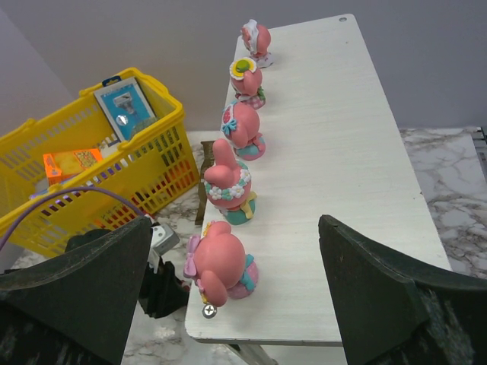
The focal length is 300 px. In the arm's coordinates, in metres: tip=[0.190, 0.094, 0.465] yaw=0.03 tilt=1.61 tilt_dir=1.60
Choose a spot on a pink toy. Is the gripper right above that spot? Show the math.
Pink toy: at (224, 273)
Going straight down, the gripper lands at: (269, 301)
Error right in the picture ≈ -0.023 m
Error up in the picture ≈ 0.004 m
Picture right, in the arm's axes = (cos(yaw), sin(yaw)) = (cos(0.03), sin(0.03)) = (1.000, 0.030)
Picture up, in the arm's axes = (-sin(yaw), cos(yaw)) = (-0.030, 1.000)
Move = error right · picture right + error up · picture up = -0.023 · (1.000, 0.030) + 0.004 · (-0.030, 1.000) = (-0.023, 0.003) m
New position = tip + move = (0.190, 0.094) + (-0.023, 0.003) = (0.167, 0.097) m
Distance to move = √((-0.023)² + 0.003²) = 0.023 m
Lined up (within 0.02 m)? 0.023 ≥ 0.02, so no
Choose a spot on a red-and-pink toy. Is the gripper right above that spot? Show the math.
Red-and-pink toy: at (256, 36)
Going straight down, the gripper lands at: (269, 301)
Error right in the picture ≈ 0.011 m (measured in the arm's xy plane; from this camera angle, the point appears left of the landing spot)
Error up in the picture ≈ 0.337 m
Picture right, in the arm's axes = (cos(yaw), sin(yaw)) = (cos(0.03), sin(0.03)) = (1.000, 0.030)
Picture up, in the arm's axes = (-sin(yaw), cos(yaw)) = (-0.030, 1.000)
Move = error right · picture right + error up · picture up = 0.011 · (1.000, 0.030) + 0.337 · (-0.030, 1.000) = (0.001, 0.337) m
New position = tip + move = (0.190, 0.094) + (0.001, 0.337) = (0.191, 0.431) m
Distance to move = √(0.001² + 0.337²) = 0.337 m
Lined up (within 0.02 m)? 0.337 ≥ 0.02, so no
